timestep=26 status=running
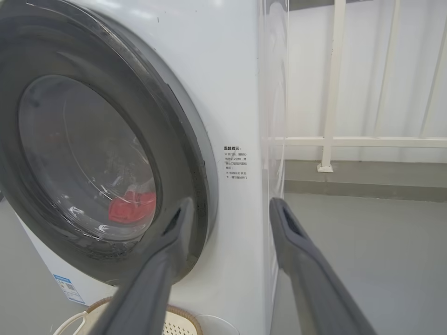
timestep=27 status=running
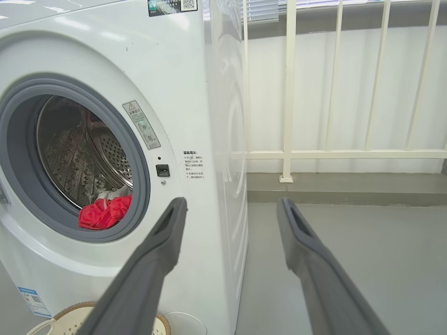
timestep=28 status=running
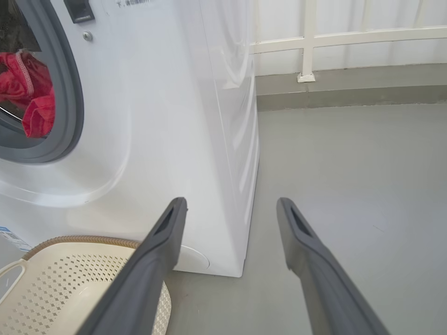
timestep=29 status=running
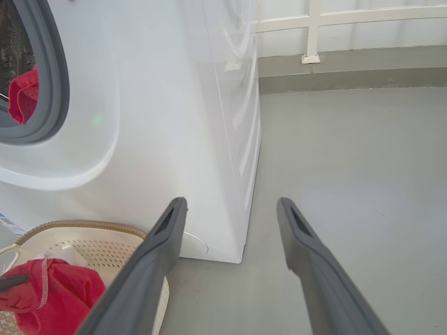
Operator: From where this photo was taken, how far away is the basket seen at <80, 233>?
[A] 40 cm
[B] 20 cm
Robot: [A]
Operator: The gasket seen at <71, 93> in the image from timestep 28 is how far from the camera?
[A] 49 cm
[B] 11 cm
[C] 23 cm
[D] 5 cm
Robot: [C]
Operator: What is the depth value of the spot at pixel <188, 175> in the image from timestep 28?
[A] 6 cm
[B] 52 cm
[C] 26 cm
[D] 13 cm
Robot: [C]
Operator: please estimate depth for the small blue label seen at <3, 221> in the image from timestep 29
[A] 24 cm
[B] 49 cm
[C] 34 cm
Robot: [B]
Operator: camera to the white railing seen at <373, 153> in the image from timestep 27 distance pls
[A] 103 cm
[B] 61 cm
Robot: [A]
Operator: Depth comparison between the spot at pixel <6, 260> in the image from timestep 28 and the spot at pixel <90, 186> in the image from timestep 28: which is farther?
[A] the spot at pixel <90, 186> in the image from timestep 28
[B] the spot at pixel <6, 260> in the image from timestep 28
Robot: [B]
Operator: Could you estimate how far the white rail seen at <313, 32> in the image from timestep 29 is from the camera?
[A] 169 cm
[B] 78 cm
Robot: [B]
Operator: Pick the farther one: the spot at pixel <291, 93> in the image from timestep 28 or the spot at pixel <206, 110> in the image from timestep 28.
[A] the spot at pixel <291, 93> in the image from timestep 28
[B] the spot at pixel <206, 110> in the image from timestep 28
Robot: [A]
